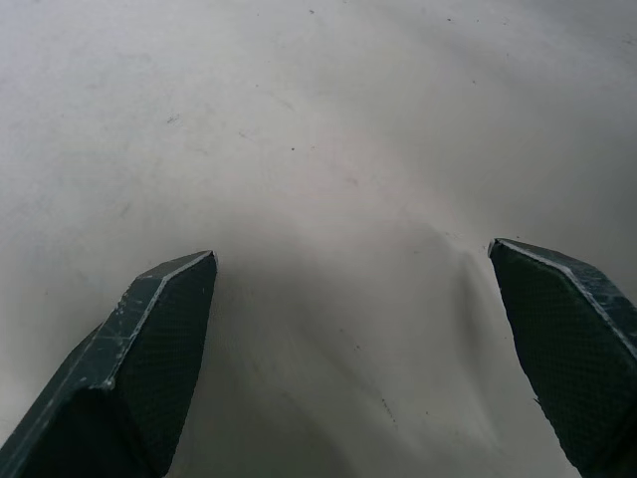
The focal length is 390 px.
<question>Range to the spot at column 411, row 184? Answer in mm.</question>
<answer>The depth is 125 millimeters.</answer>
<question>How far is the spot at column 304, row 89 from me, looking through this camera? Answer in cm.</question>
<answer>13.9 centimeters.</answer>
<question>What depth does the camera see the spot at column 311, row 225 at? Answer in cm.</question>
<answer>Its depth is about 11.4 centimeters.</answer>
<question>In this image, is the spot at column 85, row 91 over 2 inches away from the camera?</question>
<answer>Yes.</answer>
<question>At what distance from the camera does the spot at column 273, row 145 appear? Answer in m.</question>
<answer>0.127 meters.</answer>
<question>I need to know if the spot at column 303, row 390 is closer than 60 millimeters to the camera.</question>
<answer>No.</answer>
